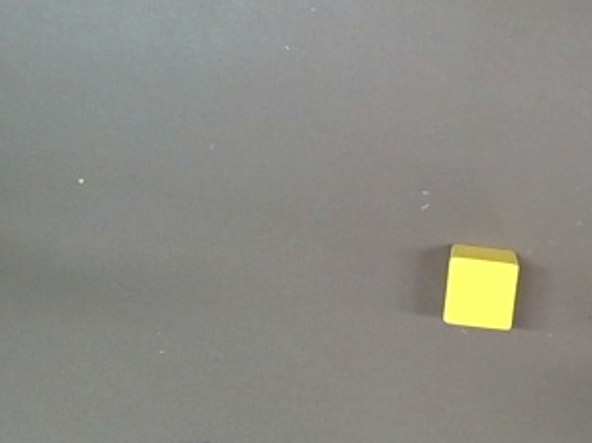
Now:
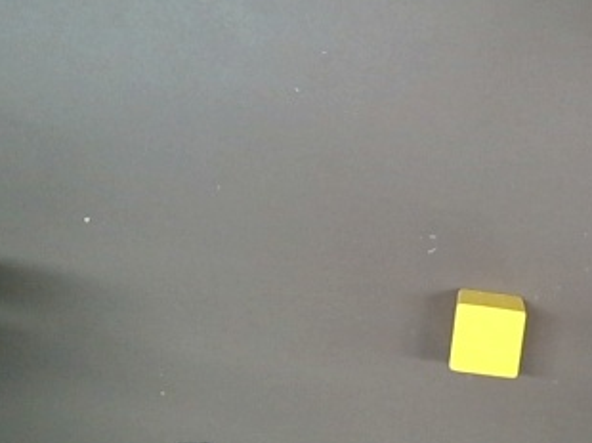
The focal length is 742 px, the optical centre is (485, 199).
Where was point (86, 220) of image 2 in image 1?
[80, 181]
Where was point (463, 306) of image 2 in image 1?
[456, 261]
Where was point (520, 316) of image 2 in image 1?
[513, 269]
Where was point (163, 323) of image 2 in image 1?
[159, 283]
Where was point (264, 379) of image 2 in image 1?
[261, 336]
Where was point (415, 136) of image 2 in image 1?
[406, 92]
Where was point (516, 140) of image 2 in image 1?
[507, 95]
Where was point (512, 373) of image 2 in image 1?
[506, 326]
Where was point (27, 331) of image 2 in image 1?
[24, 293]
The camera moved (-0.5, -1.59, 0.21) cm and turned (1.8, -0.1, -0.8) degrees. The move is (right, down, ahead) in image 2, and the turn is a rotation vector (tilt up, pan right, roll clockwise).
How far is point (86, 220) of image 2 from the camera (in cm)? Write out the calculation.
Same point in image 1: (80, 181)
Lens distortion: small
Without the rotation = (80, 181) rotated by (-1.8, 0.1, 0.8) degrees = (82, 199)
Parallax in y = 199 - 220 = -21 px
Pixels from centre = 199 - 199 = 0 px
Depth = (focal length * move down - pixels from centre * move ahead) / parallax = (742 * (-1.59) - 0 * 0.21) / (-21) = (-1179.78 - 0) / (-21) = -1179.78 / (-21) = 56.2 cm
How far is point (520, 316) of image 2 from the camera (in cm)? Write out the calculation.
Same point in image 1: (513, 269)
Lens distortion: small
Without the rotation = (513, 269) rotated by (-1.8, 0.1, 0.8) degrees = (513, 293)
Parallax in y = 293 - 316 = -23 px
Pixels from centre = 293 - 199 = 94 px
Depth = (focal length * move down - pixels from centre * move ahead) / parallax = (742 * (-1.59) - 94 * 0.21) / (-23) = (-1179.78 - 19.74) / (-23) = -1199.52 / (-23) = 52.2 cm
